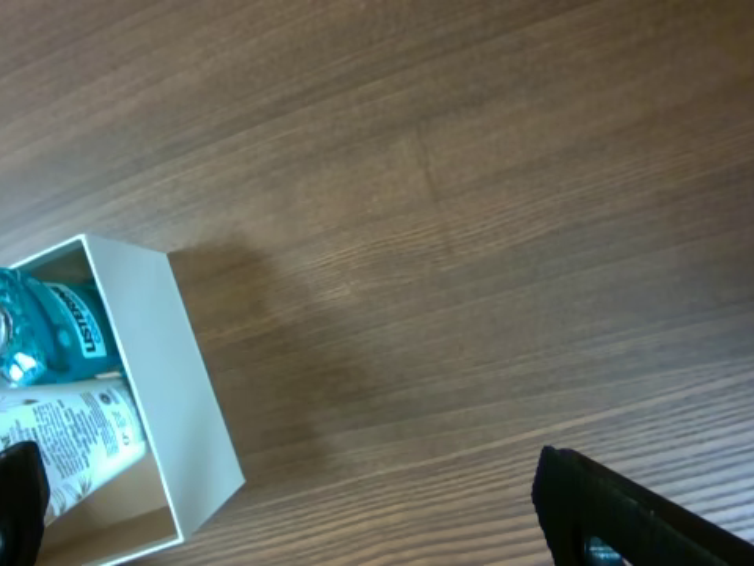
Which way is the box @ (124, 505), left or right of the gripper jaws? Left
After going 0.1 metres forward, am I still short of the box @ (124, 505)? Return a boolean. True
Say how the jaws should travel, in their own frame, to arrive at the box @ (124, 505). Left: 0.139 metres / down: 0.249 metres / forward: 0.212 metres
